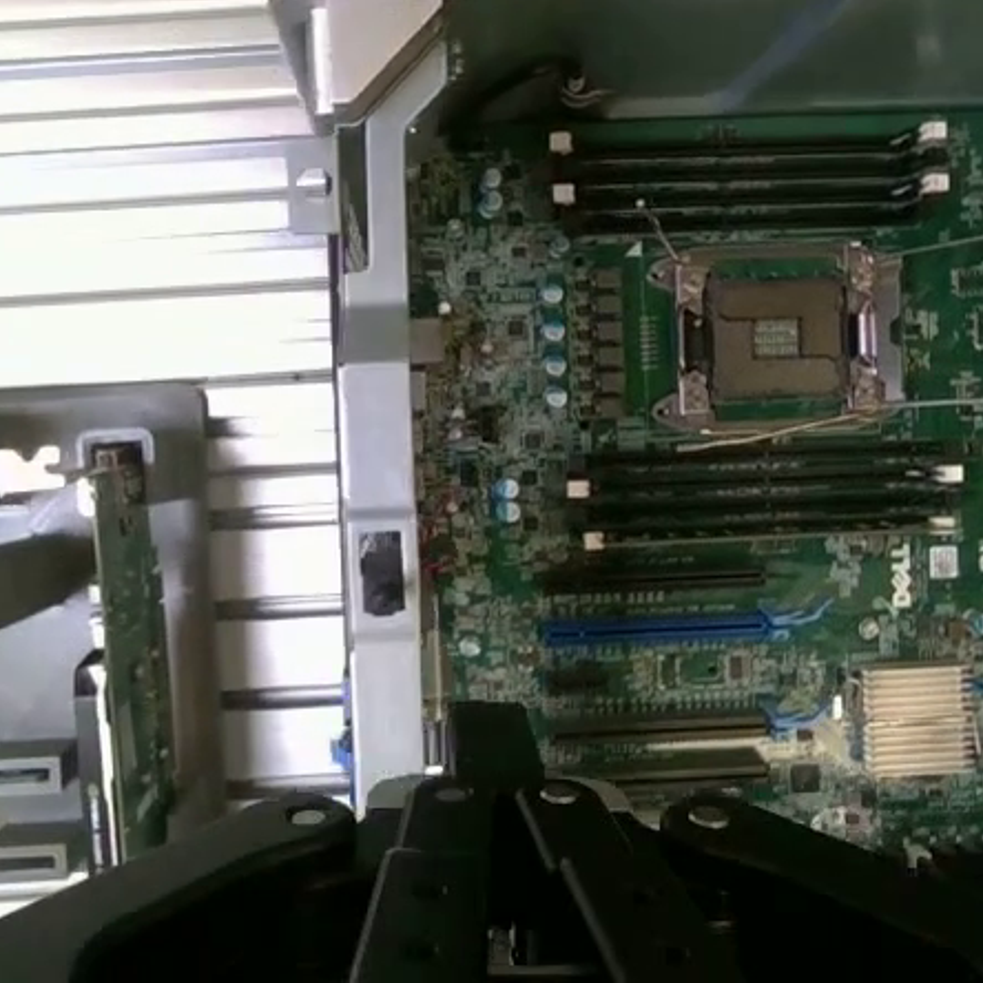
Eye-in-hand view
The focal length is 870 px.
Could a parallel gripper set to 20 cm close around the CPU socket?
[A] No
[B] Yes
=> B
